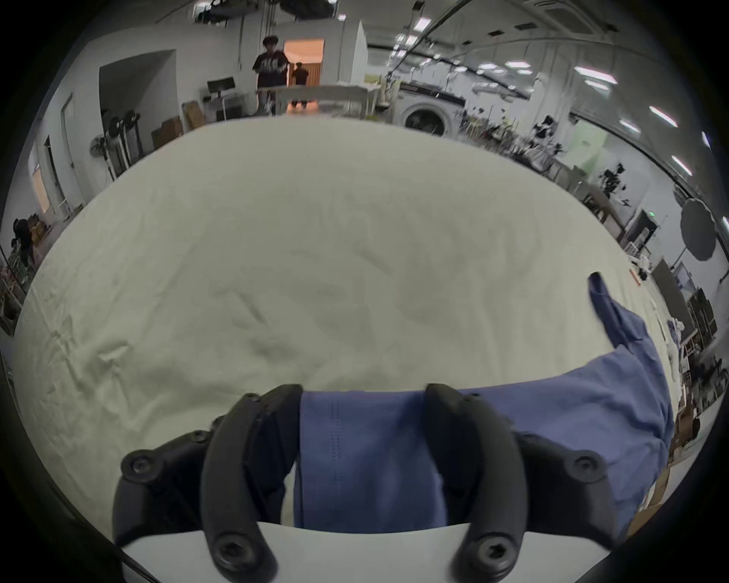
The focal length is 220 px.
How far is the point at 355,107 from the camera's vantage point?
4818 mm

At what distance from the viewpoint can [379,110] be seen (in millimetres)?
5319

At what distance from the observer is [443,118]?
1365mm
